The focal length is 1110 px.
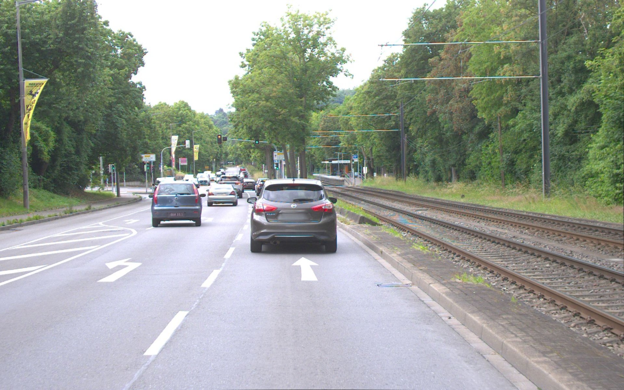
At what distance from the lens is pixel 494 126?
235ft

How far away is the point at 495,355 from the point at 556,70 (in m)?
42.6

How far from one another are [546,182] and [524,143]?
10.7 feet

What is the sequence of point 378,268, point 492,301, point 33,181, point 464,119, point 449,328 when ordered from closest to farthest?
1. point 449,328
2. point 492,301
3. point 378,268
4. point 33,181
5. point 464,119

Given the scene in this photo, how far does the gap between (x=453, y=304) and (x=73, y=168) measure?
68696 mm

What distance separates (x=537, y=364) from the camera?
8414 mm

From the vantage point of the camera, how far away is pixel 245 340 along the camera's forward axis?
10.5 meters

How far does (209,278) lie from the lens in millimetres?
17165

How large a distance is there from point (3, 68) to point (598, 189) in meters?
30.9

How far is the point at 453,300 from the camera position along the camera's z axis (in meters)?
12.9

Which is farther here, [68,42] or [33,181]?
[33,181]

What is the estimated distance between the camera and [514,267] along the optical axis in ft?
67.4

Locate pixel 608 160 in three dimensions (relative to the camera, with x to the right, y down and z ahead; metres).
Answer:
(12.13, -1.25, 45.17)

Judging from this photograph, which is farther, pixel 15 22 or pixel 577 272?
pixel 15 22

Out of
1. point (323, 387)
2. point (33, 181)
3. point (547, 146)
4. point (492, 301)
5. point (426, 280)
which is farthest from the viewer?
point (33, 181)

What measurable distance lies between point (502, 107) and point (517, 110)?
2.32 metres

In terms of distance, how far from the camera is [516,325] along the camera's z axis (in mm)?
10456

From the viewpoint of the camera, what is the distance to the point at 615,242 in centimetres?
2503

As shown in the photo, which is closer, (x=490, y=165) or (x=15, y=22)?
(x=15, y=22)

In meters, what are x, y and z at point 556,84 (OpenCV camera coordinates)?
(11.22, -4.81, 50.72)

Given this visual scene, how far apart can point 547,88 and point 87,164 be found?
37618mm

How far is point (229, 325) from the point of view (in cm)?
1164

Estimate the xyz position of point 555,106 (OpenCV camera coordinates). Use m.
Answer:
(11.21, -3.85, 50.77)
